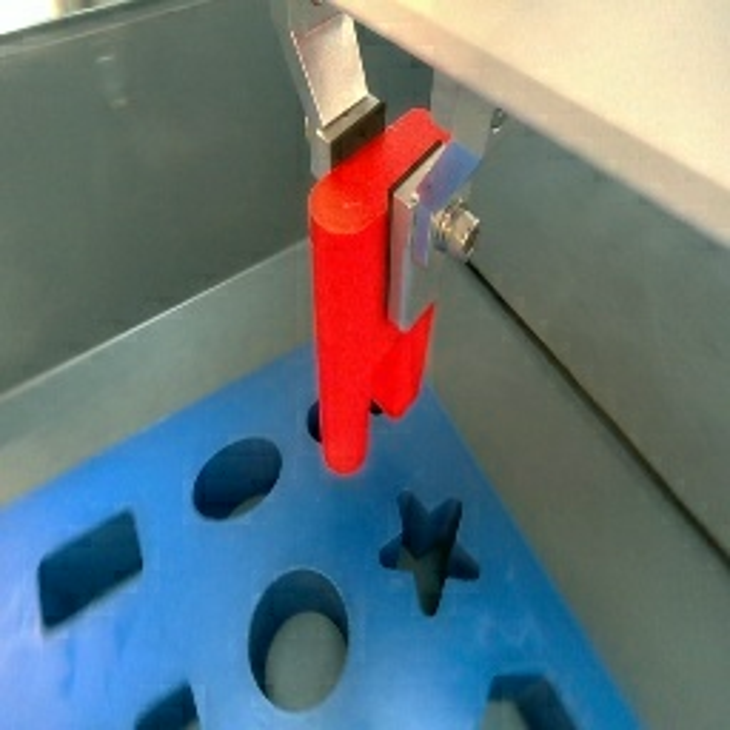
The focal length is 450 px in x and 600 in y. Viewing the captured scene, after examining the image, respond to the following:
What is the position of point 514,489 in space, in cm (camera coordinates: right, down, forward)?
(9.9, 5.9, 27.9)

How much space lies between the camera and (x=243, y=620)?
19.2 centimetres

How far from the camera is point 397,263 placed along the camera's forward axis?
0.127 m

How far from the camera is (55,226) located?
0.285m

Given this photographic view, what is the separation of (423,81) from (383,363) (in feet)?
0.943

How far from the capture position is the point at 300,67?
116 mm

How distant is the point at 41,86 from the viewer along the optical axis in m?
0.256

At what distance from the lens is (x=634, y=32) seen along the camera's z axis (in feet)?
0.202

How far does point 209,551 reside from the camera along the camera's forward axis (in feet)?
0.676

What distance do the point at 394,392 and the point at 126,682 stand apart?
0.462ft

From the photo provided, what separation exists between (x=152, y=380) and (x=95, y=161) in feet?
0.372

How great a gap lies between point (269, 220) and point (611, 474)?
286mm

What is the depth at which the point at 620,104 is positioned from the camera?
0.063m

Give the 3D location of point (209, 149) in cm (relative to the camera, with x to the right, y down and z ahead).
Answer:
(-10.6, -11.6, 31.9)

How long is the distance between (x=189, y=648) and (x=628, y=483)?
264 mm

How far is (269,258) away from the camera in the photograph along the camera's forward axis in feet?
1.234

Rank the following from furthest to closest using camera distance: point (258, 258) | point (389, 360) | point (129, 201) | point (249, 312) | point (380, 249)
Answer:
point (258, 258), point (249, 312), point (129, 201), point (389, 360), point (380, 249)

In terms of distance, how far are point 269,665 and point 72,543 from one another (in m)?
0.104

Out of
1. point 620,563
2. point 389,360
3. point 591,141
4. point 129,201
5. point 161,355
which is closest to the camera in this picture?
point 591,141

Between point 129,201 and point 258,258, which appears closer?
point 129,201

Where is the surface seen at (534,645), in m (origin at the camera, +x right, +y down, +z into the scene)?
(0.076, 0.091, 0.189)

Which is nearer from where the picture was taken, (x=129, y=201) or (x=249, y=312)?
(x=129, y=201)

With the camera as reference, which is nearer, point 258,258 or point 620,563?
point 620,563
